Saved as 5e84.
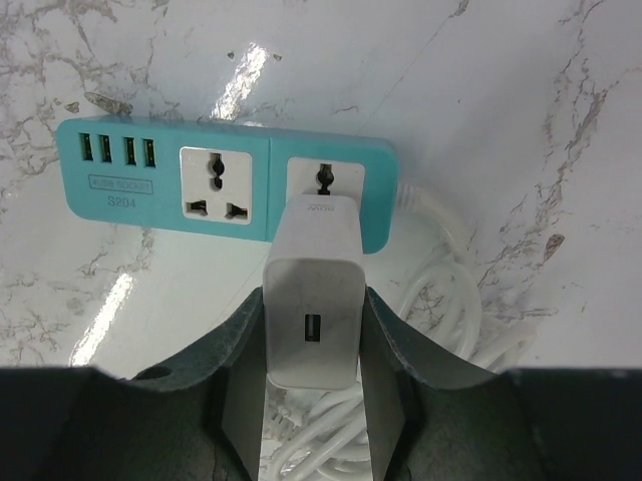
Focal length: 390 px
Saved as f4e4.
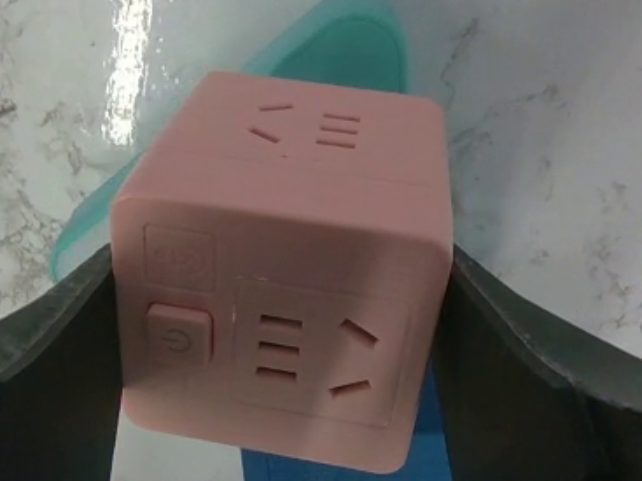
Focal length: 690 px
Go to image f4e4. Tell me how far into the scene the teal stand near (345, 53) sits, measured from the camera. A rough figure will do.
0.20 m
